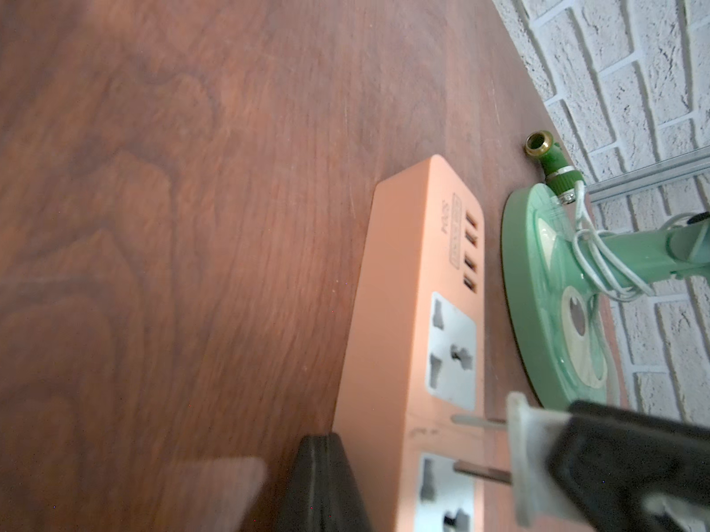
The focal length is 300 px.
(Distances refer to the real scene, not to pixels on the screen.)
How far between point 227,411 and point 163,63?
9.5 cm

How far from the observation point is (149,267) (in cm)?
7.0

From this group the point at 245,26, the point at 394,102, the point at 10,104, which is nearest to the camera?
the point at 10,104

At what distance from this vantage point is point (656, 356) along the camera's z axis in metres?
0.688

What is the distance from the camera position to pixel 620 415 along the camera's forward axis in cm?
8.2

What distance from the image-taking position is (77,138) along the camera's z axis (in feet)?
0.211

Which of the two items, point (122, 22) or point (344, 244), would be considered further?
point (344, 244)

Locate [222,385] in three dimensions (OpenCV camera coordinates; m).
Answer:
(-0.036, 0.031, 0.077)

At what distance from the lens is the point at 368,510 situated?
0.079m

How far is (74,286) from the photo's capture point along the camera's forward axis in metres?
0.059

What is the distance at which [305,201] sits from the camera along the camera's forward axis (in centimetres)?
11.2

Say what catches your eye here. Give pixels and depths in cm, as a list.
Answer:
- peach power strip (400,299): 10.5 cm

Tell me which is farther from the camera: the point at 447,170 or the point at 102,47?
the point at 447,170

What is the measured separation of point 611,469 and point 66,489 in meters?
0.117

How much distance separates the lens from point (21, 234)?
0.054 m

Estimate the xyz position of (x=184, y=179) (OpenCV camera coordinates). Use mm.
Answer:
(-49, -23, 80)

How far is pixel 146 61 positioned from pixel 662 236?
0.338 meters
